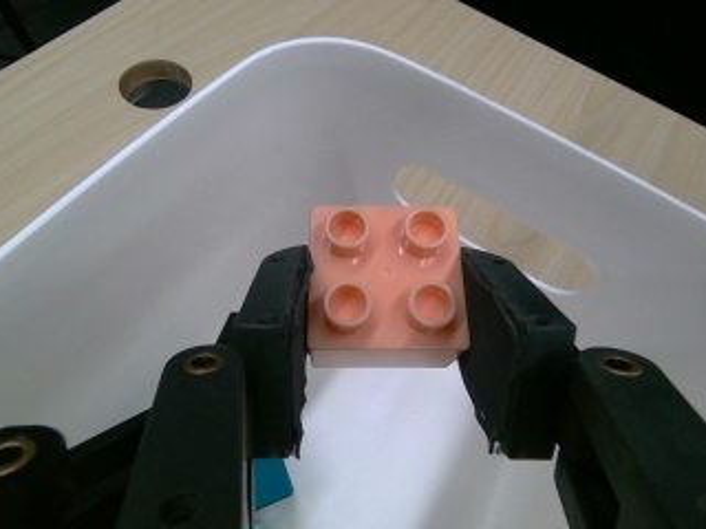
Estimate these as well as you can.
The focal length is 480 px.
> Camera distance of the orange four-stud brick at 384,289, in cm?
The depth is 8.8 cm.
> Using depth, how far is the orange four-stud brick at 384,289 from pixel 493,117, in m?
Best guess: 0.087 m.
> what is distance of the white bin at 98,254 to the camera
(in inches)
Roughly 5.2 in.
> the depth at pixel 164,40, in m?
0.356 m, roughly.
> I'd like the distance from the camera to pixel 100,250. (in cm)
Maybe 13.1 cm.
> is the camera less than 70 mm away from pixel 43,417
Nope
